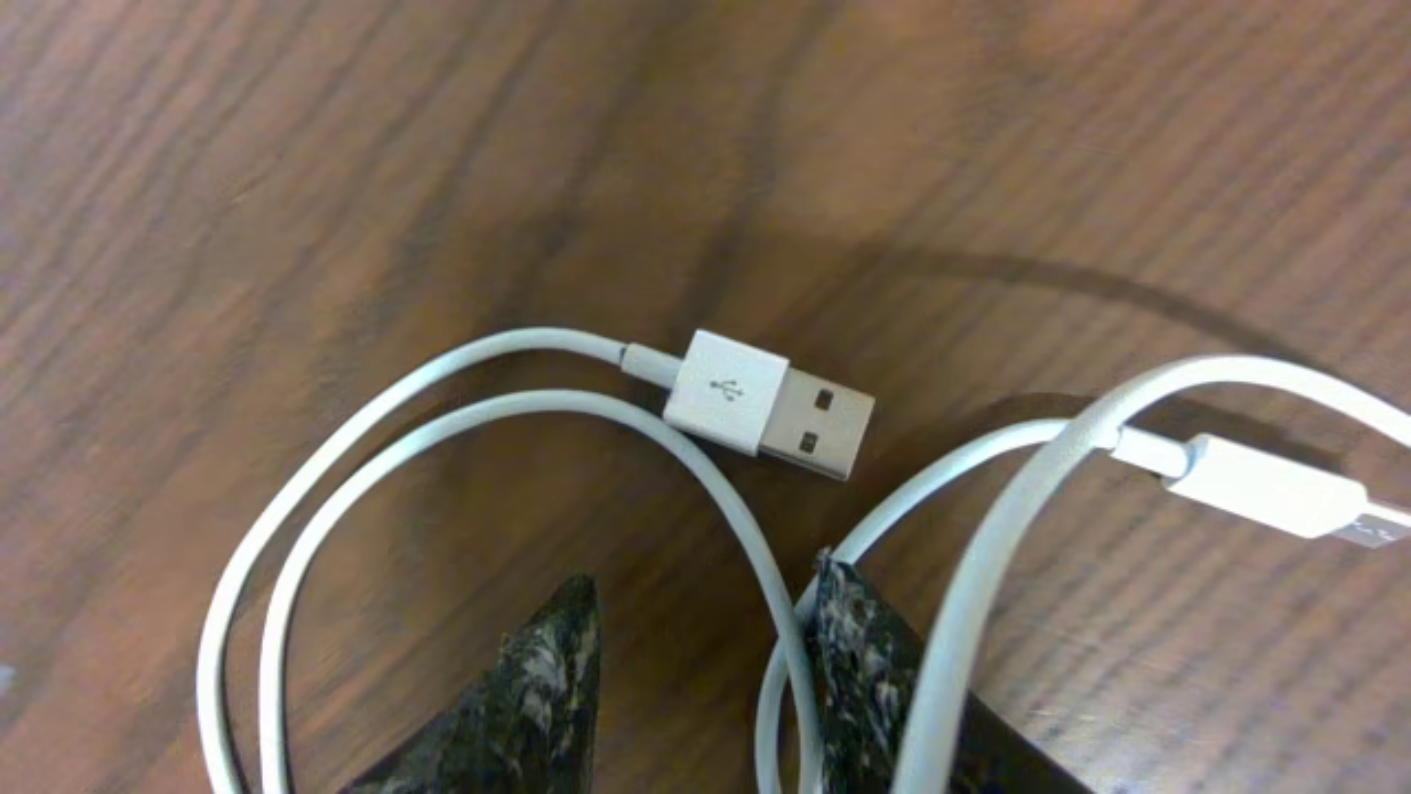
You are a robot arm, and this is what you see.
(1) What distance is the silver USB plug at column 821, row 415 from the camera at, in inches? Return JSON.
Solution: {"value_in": 4}
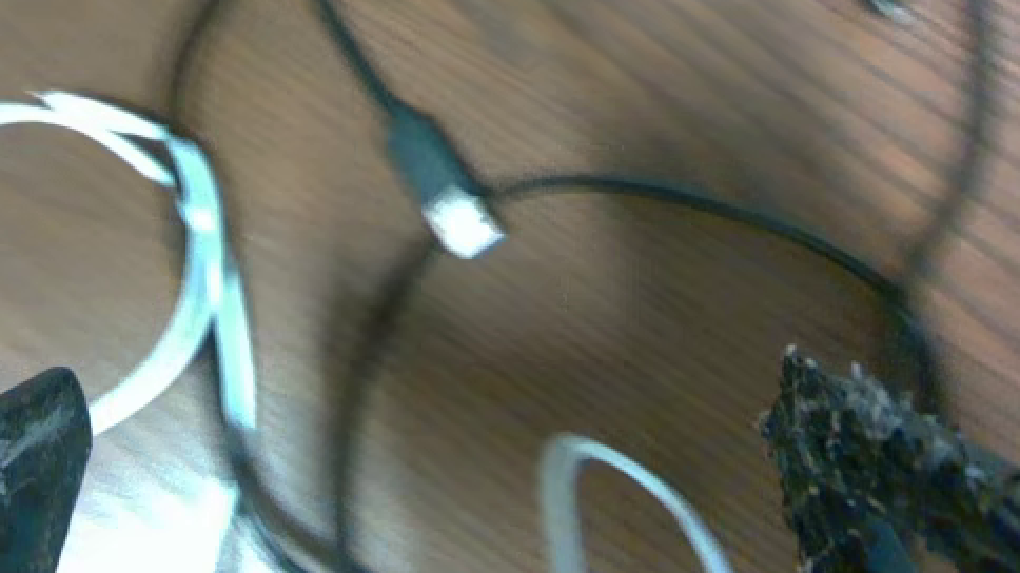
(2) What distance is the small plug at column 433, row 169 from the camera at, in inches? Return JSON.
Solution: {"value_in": 7}
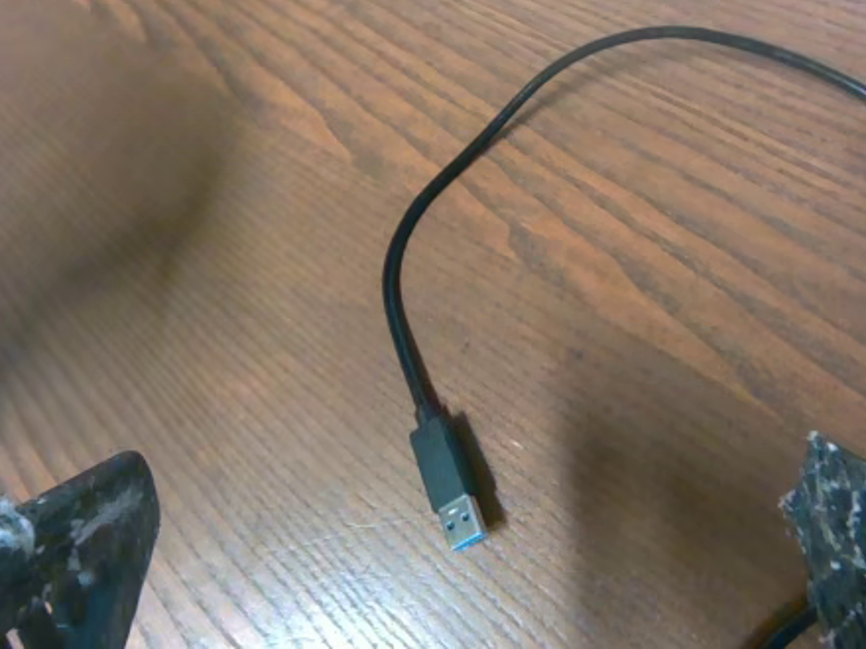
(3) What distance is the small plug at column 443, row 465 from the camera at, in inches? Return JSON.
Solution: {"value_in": 8}
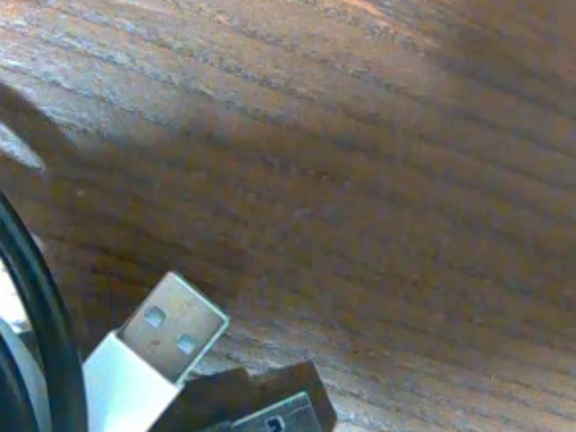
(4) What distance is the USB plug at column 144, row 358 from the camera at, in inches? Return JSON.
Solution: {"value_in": 4}
